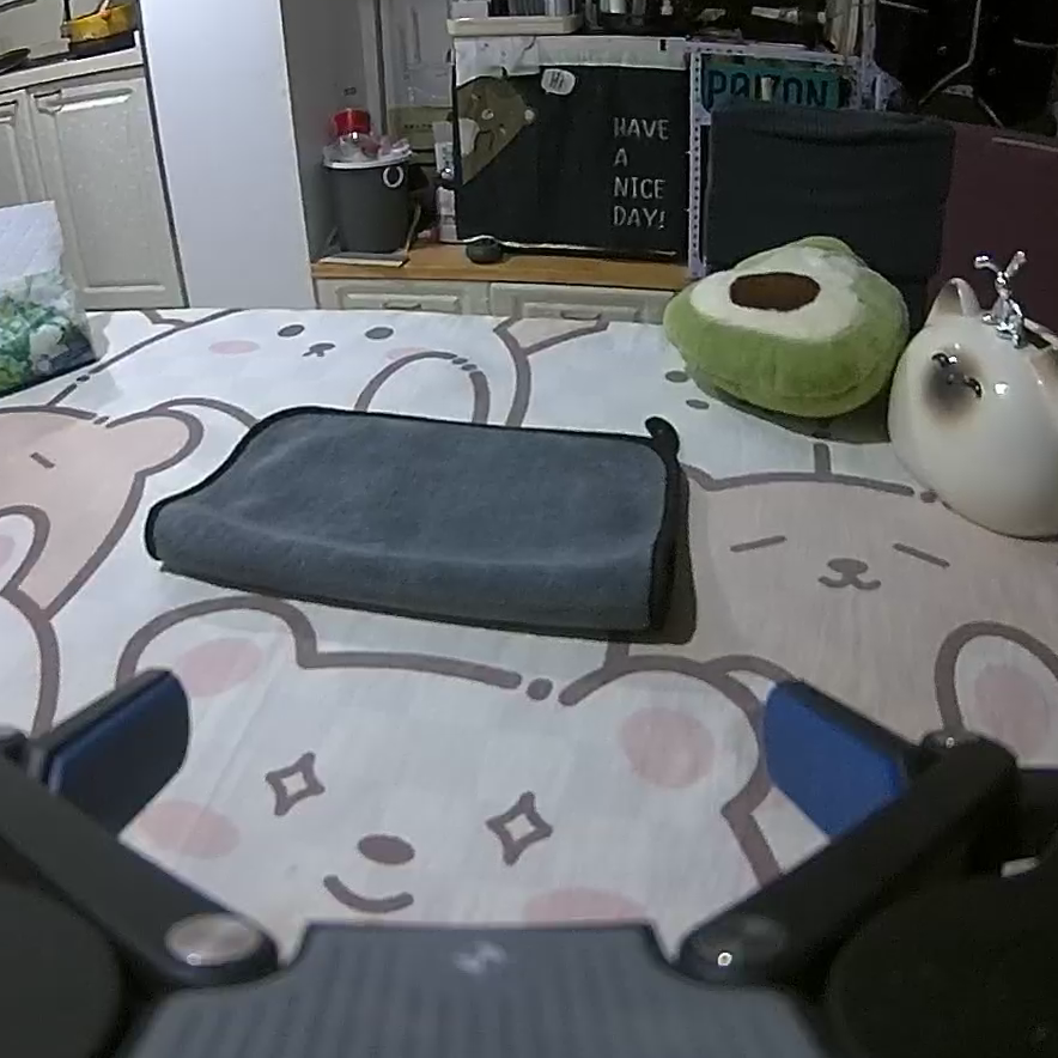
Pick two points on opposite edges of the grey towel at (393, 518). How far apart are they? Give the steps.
True span ~ 30.3 cm
Edge pixels: (152, 511), (676, 528)
Span in pixels = sqrt((676 - 152)**2 + (528 - 511)**2) = 524 px
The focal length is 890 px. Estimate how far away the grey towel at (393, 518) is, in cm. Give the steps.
Depth = focal length * true span / span in pixels = 890 * 30.3 / 524 = 51.5 cm
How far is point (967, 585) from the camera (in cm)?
45.5
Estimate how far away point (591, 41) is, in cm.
199.9
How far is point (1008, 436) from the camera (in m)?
0.464
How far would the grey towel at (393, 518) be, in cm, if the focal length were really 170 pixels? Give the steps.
Depth = focal length * true span / span in pixels = 170 * 30.3 / 524 = 9.8 cm
